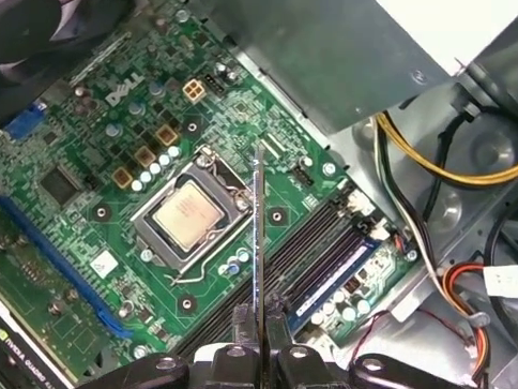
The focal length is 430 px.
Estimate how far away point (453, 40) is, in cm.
12.3
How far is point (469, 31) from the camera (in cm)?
12.3
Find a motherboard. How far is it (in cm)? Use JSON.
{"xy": [69, 248], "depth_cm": 25.4}
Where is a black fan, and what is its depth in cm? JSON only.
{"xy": [4, 28], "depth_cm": 15.5}
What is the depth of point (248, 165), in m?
0.260
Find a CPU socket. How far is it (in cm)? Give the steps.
Position in the image: (199, 210)
Endpoints: (155, 253), (236, 174)
Span in the image = √((236 − 155)² + (253 − 174)²) = 113 px
True span ≈ 6.6 cm
Distance = focal length × true span / span in the image = 430 × 6.6 / 113 = 25.1 cm
